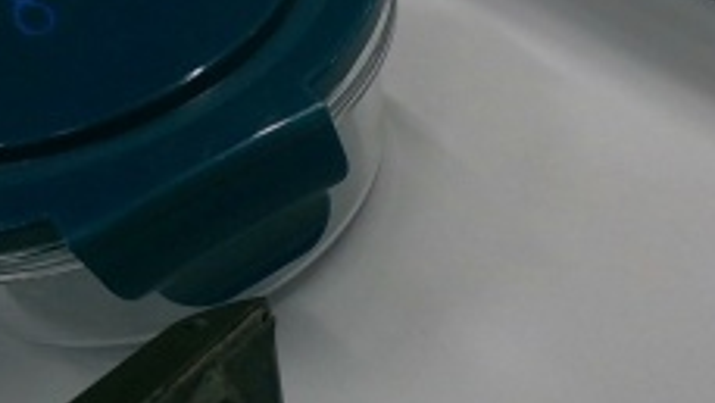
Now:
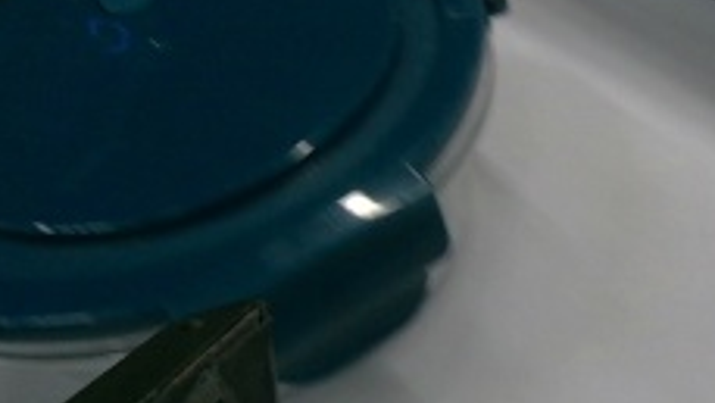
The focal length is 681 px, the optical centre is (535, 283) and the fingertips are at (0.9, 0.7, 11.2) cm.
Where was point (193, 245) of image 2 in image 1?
[86, 165]
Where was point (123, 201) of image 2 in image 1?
[7, 123]
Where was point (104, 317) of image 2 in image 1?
out of view
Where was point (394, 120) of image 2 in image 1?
[290, 44]
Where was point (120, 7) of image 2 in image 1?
out of view
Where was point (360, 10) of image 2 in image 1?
out of view
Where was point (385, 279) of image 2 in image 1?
[280, 200]
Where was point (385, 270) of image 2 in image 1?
[280, 190]
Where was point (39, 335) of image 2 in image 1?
out of view
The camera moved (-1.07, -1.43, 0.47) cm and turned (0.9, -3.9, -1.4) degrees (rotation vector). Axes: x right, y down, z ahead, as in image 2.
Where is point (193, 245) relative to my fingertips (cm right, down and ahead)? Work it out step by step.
In image 1: (86, 165)
Lens distortion: small
With the camera's turn undone = (86, 165) rotated by (-0.9, 3.9, 1.4) degrees = (154, 171)
Parallax in y = 171 - 245 = -74 px
Pixels from centre = 171 - 283 = -112 px
Depth = (focal length * move down - pixels from centre * move ahead) / parallax = (681 * (-1.43) - (-112) * 0.47) / (-74) = (-973.83 - (-52.64)) / (-74) = -921.19 / (-74) = 12.4 cm
Right of the camera = (x - centre x) * depth / focal length = (193 - 535) * 12.4 / 681 = -6.2 cm
Down from the camera = (y - centre y) * depth / focal length = (245 - 283) * 12.4 / 681 = -0.7 cm
From the fingertips = (right, down, depth) - fingertips = (-6.2, -0.7, 12.4) - (0.9, 0.7, 11.2) = (-7.1, -1.4, 1.2) cm
Between the fingers? no
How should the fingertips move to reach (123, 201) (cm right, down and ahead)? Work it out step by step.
In image 1: (7, 123)
Lens distortion: small
With the camera's turn undone = (7, 123) rotated by (-0.9, 3.9, 1.4) degrees = (83, 130)
Parallax in y = 130 - 201 = -71 px
Pixels from centre = 130 - 283 = -153 px
Depth = (focal length * move down - pixels from centre * move ahead) / parallax = (681 * (-1.43) - (-153) * 0.47) / (-71) = (-973.83 - (-71.91)) / (-71) = -901.92 / (-71) = 12.7 cm
Right of the camera = (x - centre x) * depth / focal length = (123 - 535) * 12.7 / 681 = -7.7 cm
Down from the camera = (y - centre y) * depth / focal length = (201 - 283) * 12.7 / 681 = -1.5 cm
From the fingertips = (right, down, depth) - fingertips = (-7.7, -1.5, 12.7) - (0.9, 0.7, 11.2) = (-8.6, -2.2, 1.5) cm
Between the fingers? no
